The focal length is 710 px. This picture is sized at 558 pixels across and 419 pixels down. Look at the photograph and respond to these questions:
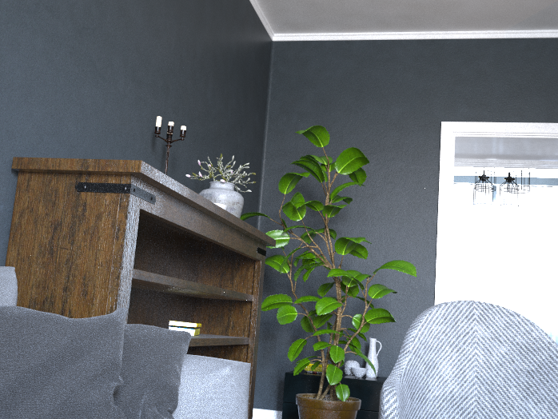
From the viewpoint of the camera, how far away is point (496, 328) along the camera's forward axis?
6.76 ft

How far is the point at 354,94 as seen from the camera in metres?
5.50

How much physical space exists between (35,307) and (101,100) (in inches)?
40.3

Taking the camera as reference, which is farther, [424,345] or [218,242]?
[218,242]

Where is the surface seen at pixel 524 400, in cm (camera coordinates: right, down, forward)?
(69, 53, 198)

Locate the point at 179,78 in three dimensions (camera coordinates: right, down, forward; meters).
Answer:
(-0.53, -0.70, 3.77)

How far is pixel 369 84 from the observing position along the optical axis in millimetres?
5487

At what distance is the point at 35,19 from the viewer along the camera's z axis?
2438mm

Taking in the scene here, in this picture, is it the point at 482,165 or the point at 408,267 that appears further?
the point at 482,165

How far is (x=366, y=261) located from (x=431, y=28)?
1.84 metres

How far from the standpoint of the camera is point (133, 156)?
325 cm

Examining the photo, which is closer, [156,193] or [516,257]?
[156,193]

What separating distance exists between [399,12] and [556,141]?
62.0 inches

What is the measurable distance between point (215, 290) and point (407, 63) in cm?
295

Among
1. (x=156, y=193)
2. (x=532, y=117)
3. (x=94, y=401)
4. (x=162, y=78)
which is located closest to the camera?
(x=94, y=401)

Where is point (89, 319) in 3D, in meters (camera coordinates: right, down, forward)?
(-0.40, 0.24, 1.53)

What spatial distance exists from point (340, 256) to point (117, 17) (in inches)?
110

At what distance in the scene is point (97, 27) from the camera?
113 inches

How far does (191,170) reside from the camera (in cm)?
401

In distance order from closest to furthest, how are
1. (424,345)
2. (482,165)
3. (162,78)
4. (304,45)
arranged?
(424,345)
(162,78)
(304,45)
(482,165)

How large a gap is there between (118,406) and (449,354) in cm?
95

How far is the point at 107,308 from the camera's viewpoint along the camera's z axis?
220 centimetres

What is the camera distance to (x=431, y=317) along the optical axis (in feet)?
6.64
